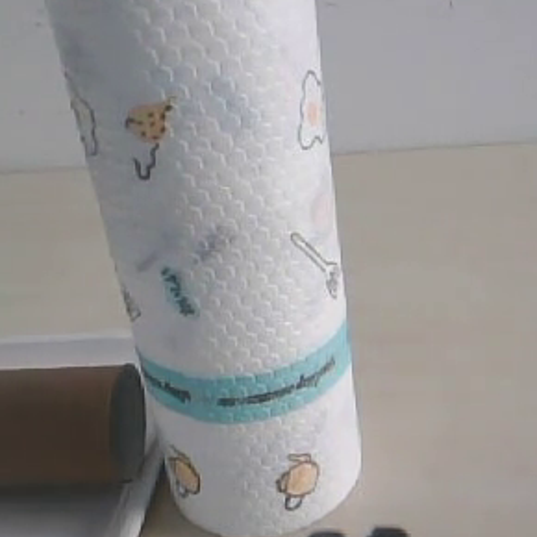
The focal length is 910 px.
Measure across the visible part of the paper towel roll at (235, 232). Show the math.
True size ≈ 7.7 cm
Endpoints: (109, 245), (336, 222)
Size in pixels = √((336 - 109)² + (245 - 222)²) = 228 px
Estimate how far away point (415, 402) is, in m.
0.425
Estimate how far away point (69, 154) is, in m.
0.696
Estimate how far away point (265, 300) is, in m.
0.308
